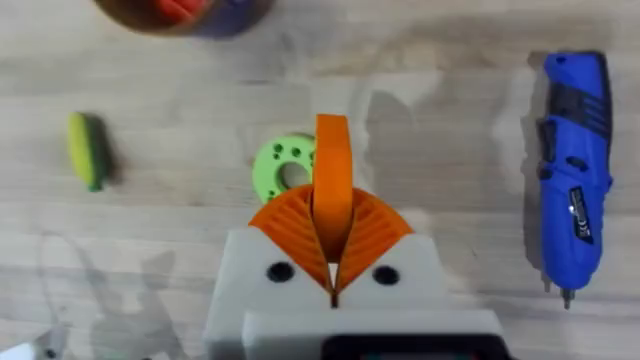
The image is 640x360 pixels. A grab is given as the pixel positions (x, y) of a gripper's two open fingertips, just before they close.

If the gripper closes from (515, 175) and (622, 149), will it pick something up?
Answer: Yes

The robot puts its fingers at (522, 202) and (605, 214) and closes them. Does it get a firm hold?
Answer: Yes

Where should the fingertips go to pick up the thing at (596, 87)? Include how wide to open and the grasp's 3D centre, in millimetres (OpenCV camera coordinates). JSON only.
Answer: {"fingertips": [[522, 173], [619, 170]], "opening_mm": 77, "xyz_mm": [220, -2, 328]}

